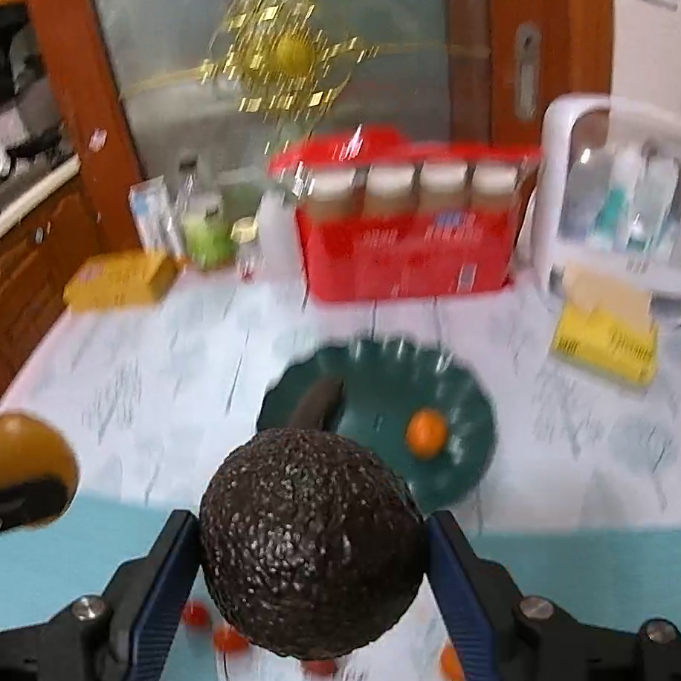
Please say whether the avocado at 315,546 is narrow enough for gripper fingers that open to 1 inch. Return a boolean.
False
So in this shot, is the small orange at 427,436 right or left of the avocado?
Right
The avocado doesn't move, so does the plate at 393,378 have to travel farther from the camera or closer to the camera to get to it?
Closer
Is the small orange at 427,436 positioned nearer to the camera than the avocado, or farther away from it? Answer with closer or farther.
Farther
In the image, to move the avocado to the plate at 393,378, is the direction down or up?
Up
